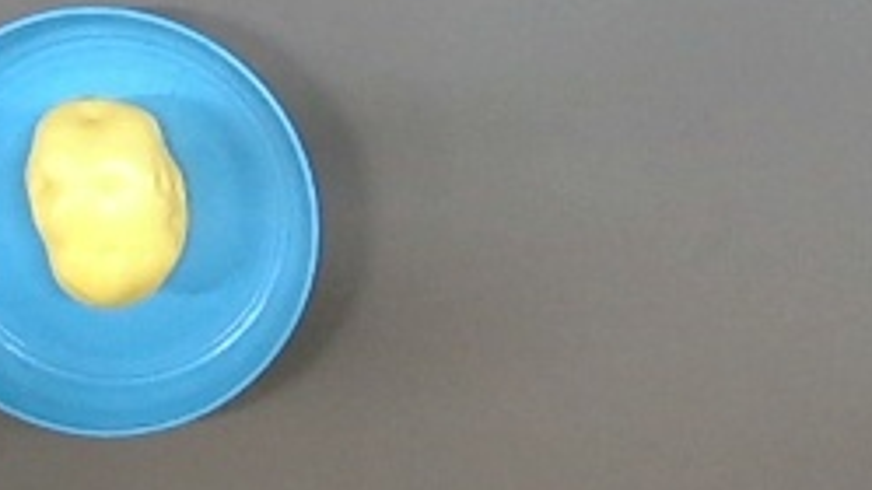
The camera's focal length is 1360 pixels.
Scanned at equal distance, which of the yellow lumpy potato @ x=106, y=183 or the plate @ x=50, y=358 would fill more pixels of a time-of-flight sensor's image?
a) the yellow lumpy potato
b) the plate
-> b
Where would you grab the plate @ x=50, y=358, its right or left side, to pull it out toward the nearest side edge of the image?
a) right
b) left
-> b
